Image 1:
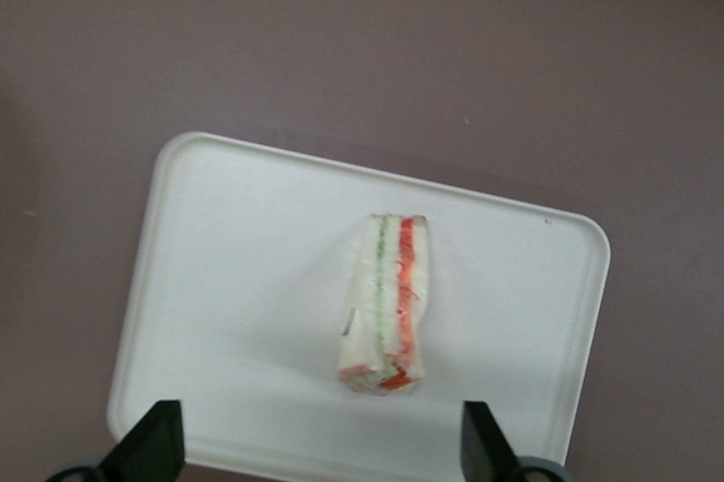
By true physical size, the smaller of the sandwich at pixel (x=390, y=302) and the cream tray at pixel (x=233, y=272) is the sandwich.
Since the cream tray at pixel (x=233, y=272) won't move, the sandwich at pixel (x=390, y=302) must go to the left in the image to meet it.
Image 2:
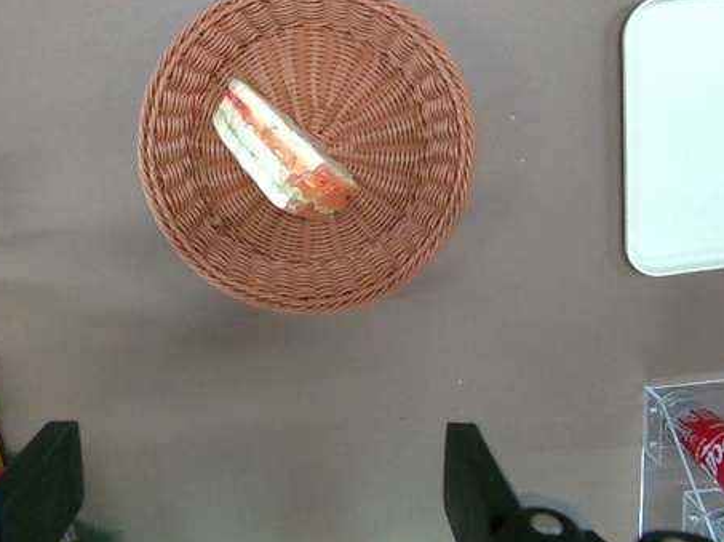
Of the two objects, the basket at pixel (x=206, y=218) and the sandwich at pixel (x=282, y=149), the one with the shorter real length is the sandwich.
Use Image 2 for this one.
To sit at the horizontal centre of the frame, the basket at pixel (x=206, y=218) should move right.
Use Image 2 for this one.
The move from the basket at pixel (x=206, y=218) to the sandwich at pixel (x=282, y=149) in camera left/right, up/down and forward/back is 7.6 cm right, 5.1 cm up and 10.0 cm back.
